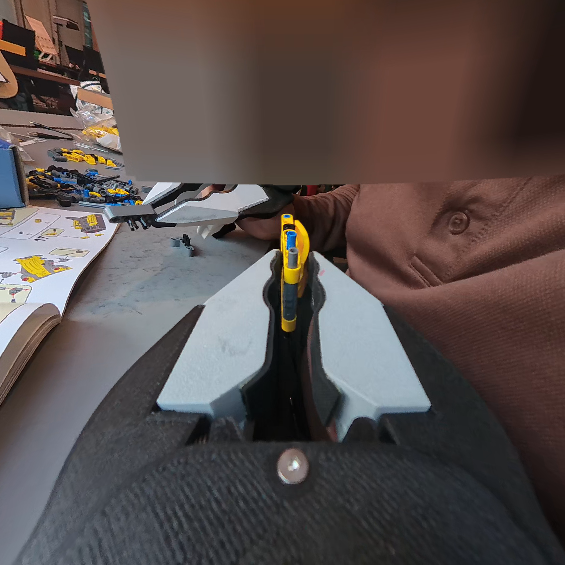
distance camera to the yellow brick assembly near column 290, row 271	0.121 m.
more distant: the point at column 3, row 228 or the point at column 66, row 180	The point at column 66, row 180.
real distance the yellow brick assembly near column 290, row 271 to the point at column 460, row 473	0.088 m.
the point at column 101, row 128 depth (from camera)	0.608 m.
